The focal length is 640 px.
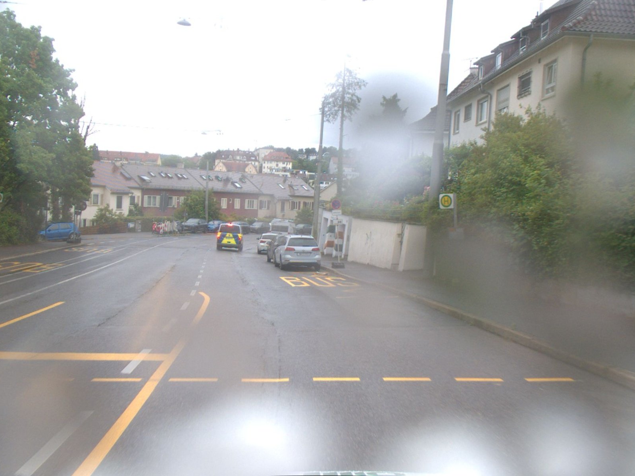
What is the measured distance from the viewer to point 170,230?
67253 mm

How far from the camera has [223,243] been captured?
46791mm

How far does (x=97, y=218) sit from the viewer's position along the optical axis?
3103 inches

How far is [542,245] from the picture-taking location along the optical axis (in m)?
14.0

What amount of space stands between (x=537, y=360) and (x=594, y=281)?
4914mm

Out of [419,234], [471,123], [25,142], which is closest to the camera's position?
[419,234]

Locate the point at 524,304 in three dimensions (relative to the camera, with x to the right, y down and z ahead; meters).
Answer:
(4.28, 1.32, 13.24)

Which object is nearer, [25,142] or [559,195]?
[559,195]

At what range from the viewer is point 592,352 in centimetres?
798

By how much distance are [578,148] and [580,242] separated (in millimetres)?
4164

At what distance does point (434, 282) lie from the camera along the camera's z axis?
63.3ft

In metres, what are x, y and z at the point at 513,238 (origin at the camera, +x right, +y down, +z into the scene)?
(4.63, 0.02, 15.11)

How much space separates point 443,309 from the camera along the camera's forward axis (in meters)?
13.3

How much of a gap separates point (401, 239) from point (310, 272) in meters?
4.01

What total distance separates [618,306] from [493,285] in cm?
538

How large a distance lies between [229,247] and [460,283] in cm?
3063

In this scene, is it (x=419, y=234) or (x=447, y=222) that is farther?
(x=419, y=234)

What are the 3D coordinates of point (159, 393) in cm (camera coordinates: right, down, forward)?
(-159, 149, 647)

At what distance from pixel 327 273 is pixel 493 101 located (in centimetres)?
1549

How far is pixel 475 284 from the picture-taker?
18134 mm

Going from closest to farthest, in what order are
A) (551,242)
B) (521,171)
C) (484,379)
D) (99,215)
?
(484,379) → (551,242) → (521,171) → (99,215)

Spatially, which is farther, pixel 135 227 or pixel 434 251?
pixel 135 227

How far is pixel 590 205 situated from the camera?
12736 mm
